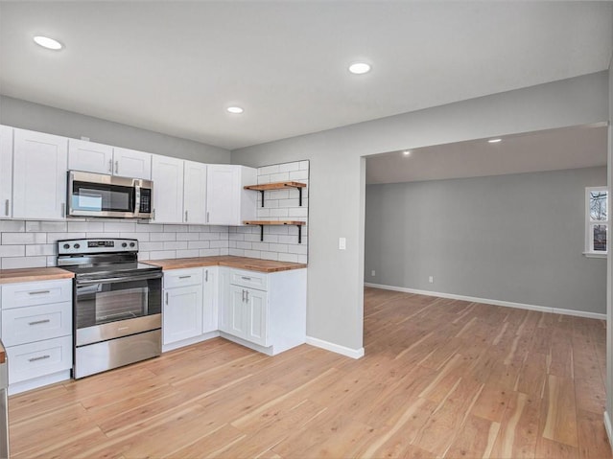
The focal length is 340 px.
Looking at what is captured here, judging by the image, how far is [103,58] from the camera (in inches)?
90.2

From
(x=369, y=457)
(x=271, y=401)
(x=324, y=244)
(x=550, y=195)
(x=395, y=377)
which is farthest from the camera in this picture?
(x=550, y=195)

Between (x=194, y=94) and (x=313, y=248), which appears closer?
(x=194, y=94)

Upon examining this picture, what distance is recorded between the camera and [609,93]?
2235mm

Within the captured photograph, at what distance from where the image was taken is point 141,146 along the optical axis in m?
3.98

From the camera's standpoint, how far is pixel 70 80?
2646mm

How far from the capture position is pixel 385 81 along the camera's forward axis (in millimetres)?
2587

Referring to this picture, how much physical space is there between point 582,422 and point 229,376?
2772mm

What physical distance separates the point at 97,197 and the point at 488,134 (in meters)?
3.59

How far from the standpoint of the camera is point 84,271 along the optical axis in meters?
3.00

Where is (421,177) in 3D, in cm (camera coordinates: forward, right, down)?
(684, 235, -105)

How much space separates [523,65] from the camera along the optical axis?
7.45 ft

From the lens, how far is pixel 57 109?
332 cm

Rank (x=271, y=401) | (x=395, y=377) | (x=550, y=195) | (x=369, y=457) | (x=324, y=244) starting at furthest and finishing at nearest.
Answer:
(x=550, y=195) → (x=324, y=244) → (x=395, y=377) → (x=271, y=401) → (x=369, y=457)

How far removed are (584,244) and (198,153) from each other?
6.31 metres

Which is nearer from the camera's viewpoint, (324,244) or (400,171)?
(324,244)

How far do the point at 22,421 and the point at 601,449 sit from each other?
381 centimetres

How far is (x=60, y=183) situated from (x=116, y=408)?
201 centimetres

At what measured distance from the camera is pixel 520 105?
2624 mm

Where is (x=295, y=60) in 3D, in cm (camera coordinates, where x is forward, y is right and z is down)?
(228, -7, -115)

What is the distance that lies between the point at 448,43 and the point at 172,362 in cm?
354

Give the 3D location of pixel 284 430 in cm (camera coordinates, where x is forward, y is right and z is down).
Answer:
(227, -15, 136)
